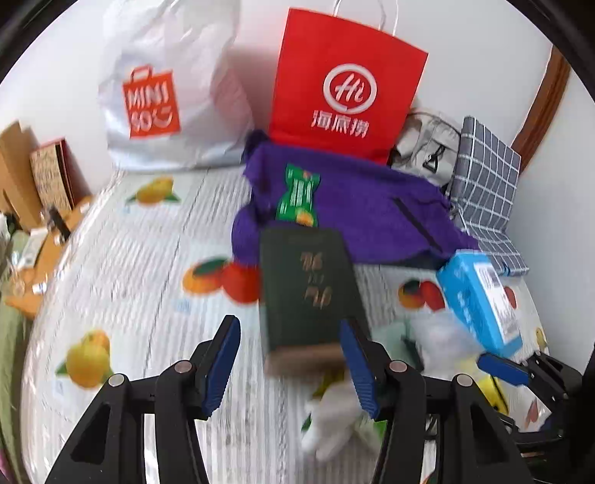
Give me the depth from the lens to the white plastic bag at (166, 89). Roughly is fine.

Roughly 21 cm

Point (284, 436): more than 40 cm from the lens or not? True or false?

False

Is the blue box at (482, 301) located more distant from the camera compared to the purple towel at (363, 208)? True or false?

False

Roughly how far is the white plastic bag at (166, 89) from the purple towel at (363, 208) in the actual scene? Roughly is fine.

Roughly 32 cm

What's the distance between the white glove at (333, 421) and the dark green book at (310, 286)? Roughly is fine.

Roughly 10 cm

